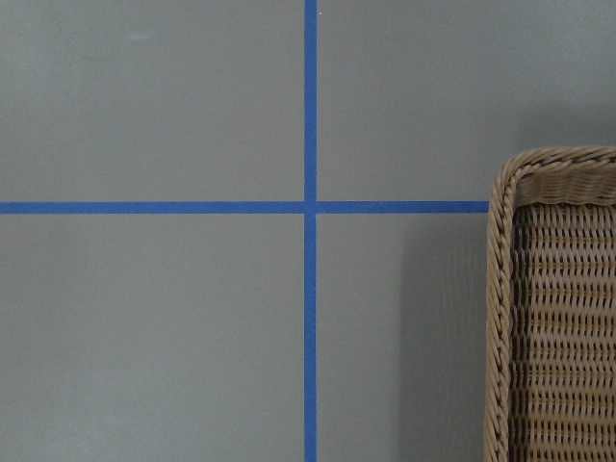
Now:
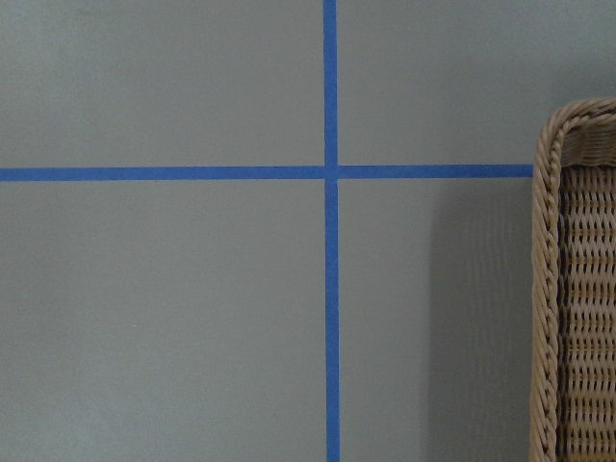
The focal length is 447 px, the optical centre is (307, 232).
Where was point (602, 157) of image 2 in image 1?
[561, 196]
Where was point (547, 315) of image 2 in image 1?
[498, 346]
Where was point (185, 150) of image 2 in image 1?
[177, 186]
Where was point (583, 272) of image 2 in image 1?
[543, 303]
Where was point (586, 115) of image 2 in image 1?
[538, 163]
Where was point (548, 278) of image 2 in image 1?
[500, 312]
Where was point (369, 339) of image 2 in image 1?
[344, 361]
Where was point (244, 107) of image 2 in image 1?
[231, 146]
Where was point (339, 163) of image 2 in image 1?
[317, 199]
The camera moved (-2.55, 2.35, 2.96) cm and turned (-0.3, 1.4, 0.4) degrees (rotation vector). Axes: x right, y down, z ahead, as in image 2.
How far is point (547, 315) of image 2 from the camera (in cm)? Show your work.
Match in image 1: (498, 346)
Lens distortion: small
With the camera's turn undone = (498, 346) rotated by (0.3, -1.4, -0.4) degrees = (486, 341)
Shift in x = 486 - 547 = -61 px
Pixels from centre = 486 - 307 = 179 px
Depth = (focal length * move right - pixels from centre * move ahead) / shift = (447 * (-2.55) - 179 * 2.96) / (-61) = (-1139.85 - 529.84) / (-61) = -1669.69 / (-61) = 27.4 cm
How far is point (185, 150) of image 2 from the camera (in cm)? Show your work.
Match in image 1: (177, 186)
Lens distortion: small
With the camera's turn undone = (177, 186) rotated by (0.3, -1.4, -0.4) degrees = (165, 184)
Shift in y = 184 - 150 = 34 px
Pixels from centre = 184 - 232 = -48 px
Depth = (focal length * move down - pixels from centre * move ahead) / shift = (447 * 2.35 - (-48) * 2.96) / 34 = (1050.45 - (-142.08)) / 34 = 1192.53 / 34 = 35.1 cm
